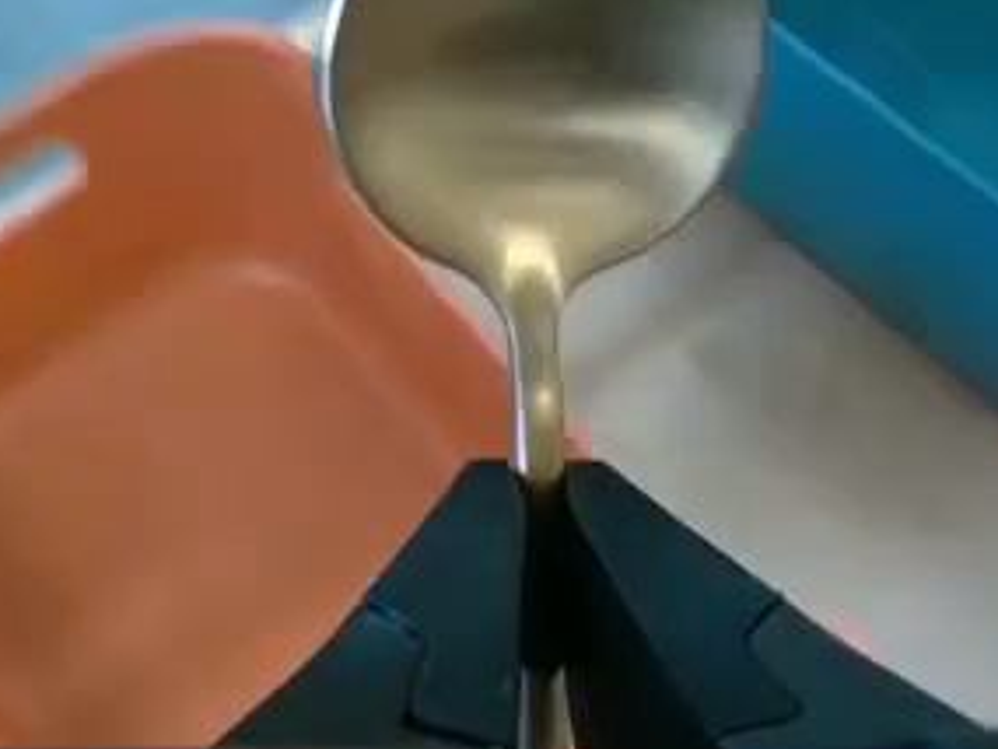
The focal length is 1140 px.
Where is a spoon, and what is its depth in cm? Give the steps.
Location: (544, 33)
Opposite edges: (327, 60), (670, 227)
Span in pixels = √((670 − 327)² + (227 − 60)²) = 381 px
Physical span ≈ 3.4 cm
Distance from the camera = focal length × physical span ÷ span in pixels = 1140 × 3.4 ÷ 381 = 10.2 cm
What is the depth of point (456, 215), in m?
0.103
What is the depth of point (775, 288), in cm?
29.9
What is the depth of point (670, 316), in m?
0.295
